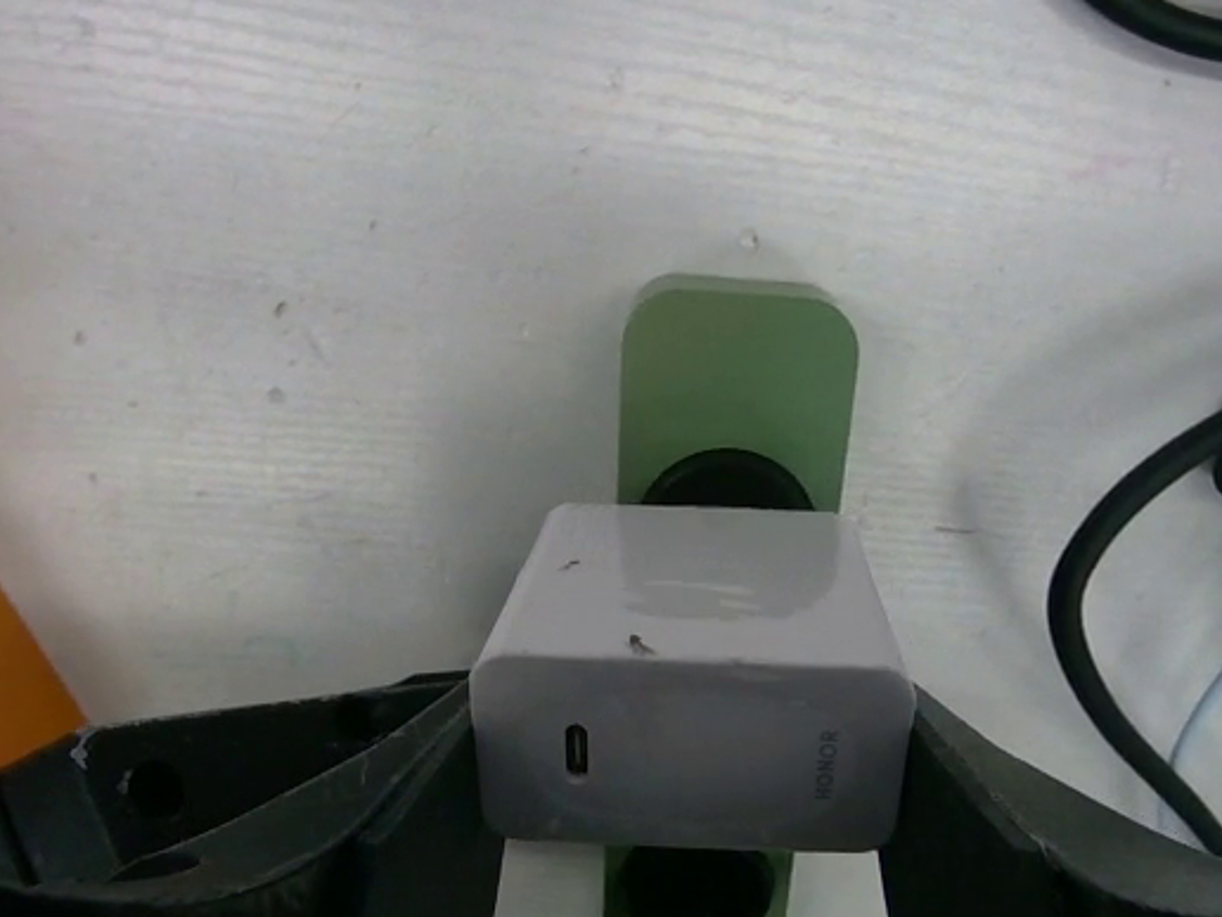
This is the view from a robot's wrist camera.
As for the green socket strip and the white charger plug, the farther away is the green socket strip.
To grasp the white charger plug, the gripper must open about 5 cm.
